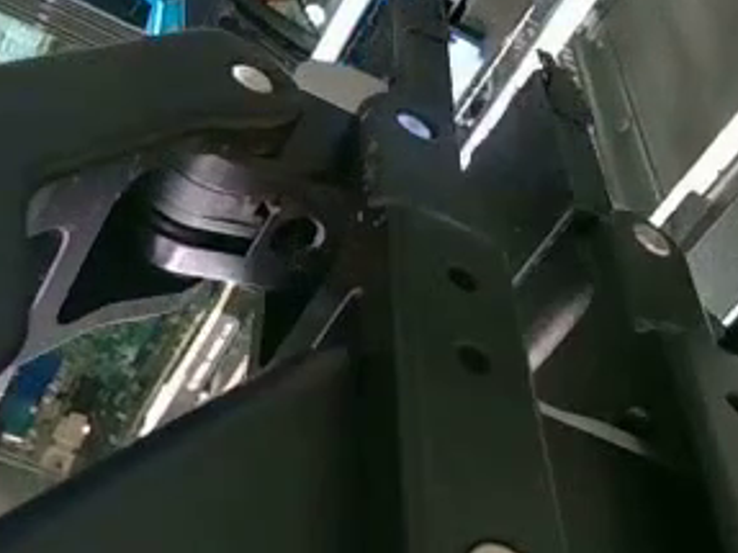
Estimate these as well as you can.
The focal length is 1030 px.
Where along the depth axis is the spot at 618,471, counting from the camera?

I'd estimate 3.5 in.

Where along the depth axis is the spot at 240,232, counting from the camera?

I'd estimate 4.4 in.

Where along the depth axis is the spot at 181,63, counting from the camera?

I'd estimate 4.1 in.

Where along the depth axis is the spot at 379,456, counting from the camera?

I'd estimate 3.0 in.

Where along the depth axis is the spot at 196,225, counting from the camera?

I'd estimate 4.2 in.

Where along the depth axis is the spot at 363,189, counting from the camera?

I'd estimate 4.2 in.

